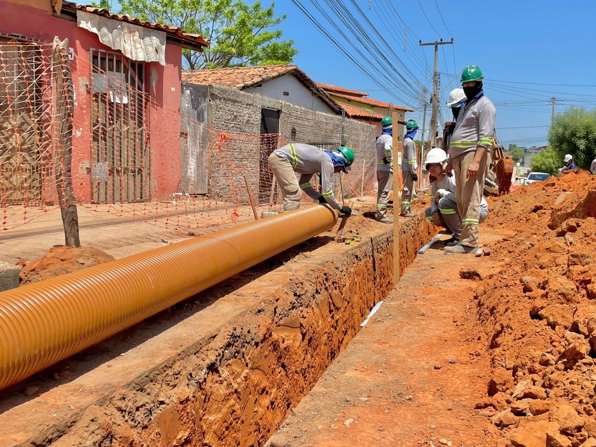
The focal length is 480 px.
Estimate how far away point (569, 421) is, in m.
1.988
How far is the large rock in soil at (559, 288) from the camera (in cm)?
316.2
